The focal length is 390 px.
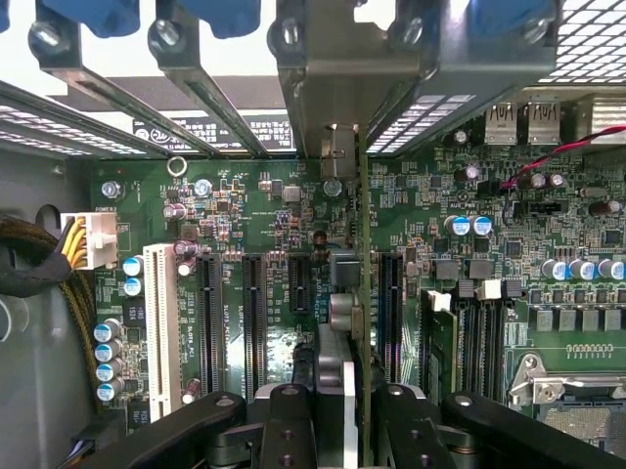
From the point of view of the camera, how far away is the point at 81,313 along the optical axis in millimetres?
170

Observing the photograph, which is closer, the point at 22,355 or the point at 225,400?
the point at 225,400

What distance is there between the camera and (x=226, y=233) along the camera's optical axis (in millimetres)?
174

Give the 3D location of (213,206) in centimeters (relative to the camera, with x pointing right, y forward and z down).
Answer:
(-4.4, 17.4, -1.5)

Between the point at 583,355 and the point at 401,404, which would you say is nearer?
the point at 401,404

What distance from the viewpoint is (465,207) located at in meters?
0.174

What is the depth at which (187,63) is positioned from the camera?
0.066 meters

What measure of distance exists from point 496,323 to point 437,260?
3.9 cm

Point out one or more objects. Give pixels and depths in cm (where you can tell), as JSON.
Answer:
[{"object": "gpu", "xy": [364, 294]}, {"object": "motherboard", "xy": [265, 245], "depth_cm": 17.5}, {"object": "white power connector", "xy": [91, 239], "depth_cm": 15.3}]

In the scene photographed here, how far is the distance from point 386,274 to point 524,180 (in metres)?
0.073

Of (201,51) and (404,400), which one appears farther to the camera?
(404,400)

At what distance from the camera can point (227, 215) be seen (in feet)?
0.571

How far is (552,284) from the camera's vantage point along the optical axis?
0.177 metres

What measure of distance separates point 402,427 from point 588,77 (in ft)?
0.422

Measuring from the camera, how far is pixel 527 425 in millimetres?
87

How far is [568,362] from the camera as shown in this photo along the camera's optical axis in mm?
179

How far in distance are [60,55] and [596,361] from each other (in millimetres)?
229

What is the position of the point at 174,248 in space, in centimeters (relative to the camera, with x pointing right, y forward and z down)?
(-6.0, 16.7, 0.4)
